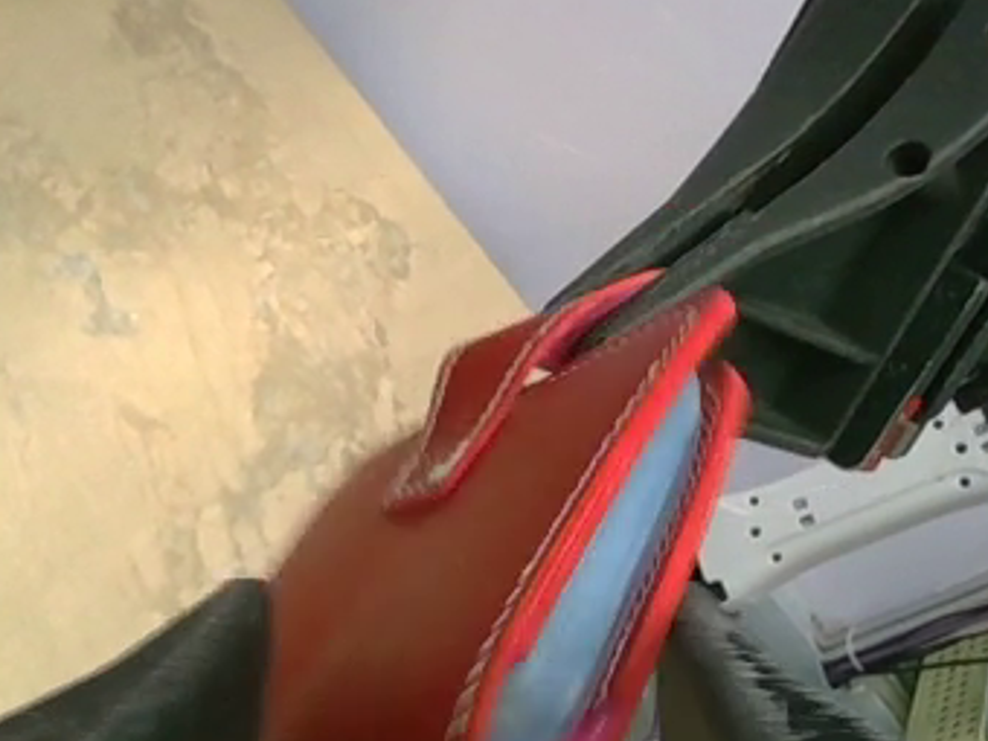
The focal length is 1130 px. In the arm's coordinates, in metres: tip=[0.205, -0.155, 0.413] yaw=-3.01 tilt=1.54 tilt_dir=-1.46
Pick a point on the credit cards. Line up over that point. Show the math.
Credit cards: pixel (588, 585)
Spot straight below the gripper: (466, 606)
Error right in the image: about -0.001 m
Error up in the image: about -0.009 m
Image right, in the arm's axes = (cos(yaw), sin(yaw)) = (cos(-3.01), sin(-3.01)) = (-0.991, -0.131)
Image up, in the arm's axes = (-sin(yaw), cos(yaw)) = (0.131, -0.991)
Move = error right * image right + error up * image up = -0.001 * (-0.991, -0.131) + (-0.009) * (0.131, -0.991) = (0.000, 0.009) m
New position = tip + move = (0.205, -0.155) + (0.000, 0.009) = (0.205, -0.146) m
Distance to move = sqrt(0.000^2 + 0.009^2) = 0.009 m
Lined up to begin with (within 0.02 m)? 0.009 < 0.02, so yes
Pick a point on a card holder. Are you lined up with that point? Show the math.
Card holder: pixel (431, 640)
Spot straight below the gripper: (466, 606)
Error right in the image: about -0.011 m
Error up in the image: about -0.013 m
Image right, in the arm's axes = (cos(yaw), sin(yaw)) = (cos(-3.01), sin(-3.01)) = (-0.991, -0.131)
Image up, in the arm's axes = (-sin(yaw), cos(yaw)) = (0.131, -0.991)
Move = error right * image right + error up * image up = -0.011 * (-0.991, -0.131) + (-0.013) * (0.131, -0.991) = (0.009, 0.014) m
New position = tip + move = (0.205, -0.155) + (0.009, 0.014) = (0.214, -0.141) m
Distance to move = sqrt(0.009^2 + 0.014^2) = 0.017 m
Lined up (within 0.02 m)? 0.017 < 0.02, so yes
